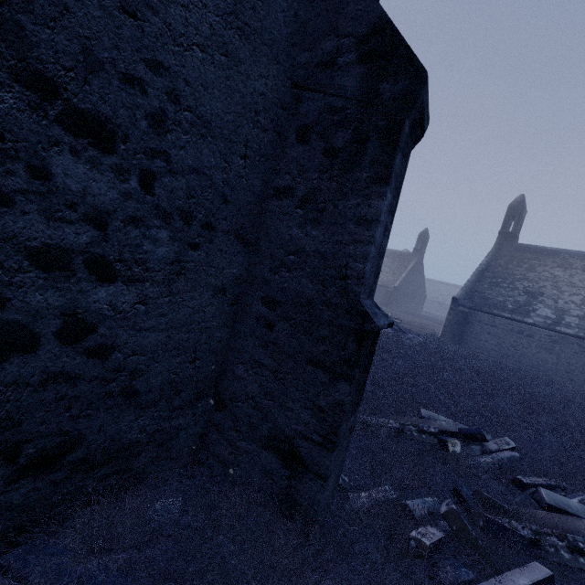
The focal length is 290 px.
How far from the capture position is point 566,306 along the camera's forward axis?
735 inches

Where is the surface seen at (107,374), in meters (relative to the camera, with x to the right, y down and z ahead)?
(-1.32, 0.58, 2.09)

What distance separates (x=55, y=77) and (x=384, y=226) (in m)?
2.30

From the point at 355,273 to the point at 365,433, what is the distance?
3479mm

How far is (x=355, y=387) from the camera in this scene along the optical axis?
250 centimetres

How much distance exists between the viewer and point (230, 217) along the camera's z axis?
247 cm

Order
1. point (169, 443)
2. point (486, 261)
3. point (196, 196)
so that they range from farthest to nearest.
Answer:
point (486, 261) > point (169, 443) > point (196, 196)

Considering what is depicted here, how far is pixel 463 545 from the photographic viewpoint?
8.76 ft

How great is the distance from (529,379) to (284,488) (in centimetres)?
1426

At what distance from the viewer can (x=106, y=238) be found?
6.12 feet

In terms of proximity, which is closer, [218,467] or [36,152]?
[36,152]

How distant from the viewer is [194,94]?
2.01 metres

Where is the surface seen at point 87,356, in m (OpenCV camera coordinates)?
(-1.38, 0.43, 1.97)

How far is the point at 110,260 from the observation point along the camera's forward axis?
6.27 feet

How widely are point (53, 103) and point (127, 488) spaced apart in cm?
279

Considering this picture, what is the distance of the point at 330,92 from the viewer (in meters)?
2.41

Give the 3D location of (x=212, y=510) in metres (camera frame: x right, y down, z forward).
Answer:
(-0.71, 1.93, 2.59)

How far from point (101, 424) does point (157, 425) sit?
45 cm

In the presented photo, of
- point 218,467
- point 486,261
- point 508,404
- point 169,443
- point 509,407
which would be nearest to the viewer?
point 169,443

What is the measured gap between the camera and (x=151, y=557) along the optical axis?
2156 mm

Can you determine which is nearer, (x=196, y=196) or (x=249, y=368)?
(x=196, y=196)

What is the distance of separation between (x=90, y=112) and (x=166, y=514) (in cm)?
302

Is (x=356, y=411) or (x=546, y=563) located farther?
(x=546, y=563)
